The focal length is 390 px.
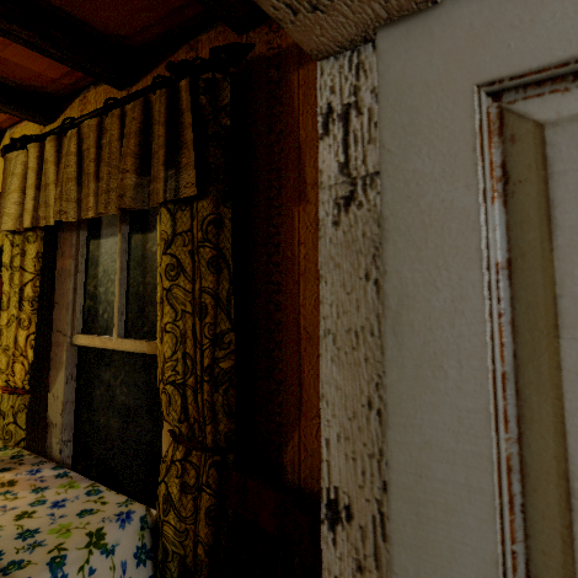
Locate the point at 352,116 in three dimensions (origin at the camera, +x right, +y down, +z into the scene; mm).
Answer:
(109, -296, 642)

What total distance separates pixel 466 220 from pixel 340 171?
236mm

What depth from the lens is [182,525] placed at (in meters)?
1.52

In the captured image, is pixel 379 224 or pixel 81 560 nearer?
pixel 379 224

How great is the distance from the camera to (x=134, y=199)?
5.38 feet

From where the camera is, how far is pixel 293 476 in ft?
4.71

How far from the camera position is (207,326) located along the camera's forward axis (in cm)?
144

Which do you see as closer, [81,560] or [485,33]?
[485,33]

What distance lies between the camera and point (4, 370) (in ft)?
7.92

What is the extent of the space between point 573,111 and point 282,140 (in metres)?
1.14

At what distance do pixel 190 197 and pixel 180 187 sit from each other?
0.30ft

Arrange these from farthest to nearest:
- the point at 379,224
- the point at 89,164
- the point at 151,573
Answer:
the point at 89,164
the point at 151,573
the point at 379,224

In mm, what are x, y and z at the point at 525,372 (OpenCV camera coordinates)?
(295, 101, 492)

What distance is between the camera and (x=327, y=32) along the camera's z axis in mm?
598

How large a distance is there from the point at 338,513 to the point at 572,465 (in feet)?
1.15

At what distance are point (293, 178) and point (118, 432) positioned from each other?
159cm

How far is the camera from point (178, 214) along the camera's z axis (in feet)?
5.10

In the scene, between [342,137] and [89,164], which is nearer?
[342,137]

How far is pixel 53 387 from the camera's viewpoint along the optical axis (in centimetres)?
234

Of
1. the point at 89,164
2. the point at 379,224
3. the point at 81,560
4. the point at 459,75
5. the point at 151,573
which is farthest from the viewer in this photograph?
the point at 89,164

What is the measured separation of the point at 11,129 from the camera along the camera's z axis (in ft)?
9.39

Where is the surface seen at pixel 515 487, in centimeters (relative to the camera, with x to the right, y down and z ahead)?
(28, 24, 51)

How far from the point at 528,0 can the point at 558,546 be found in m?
0.66
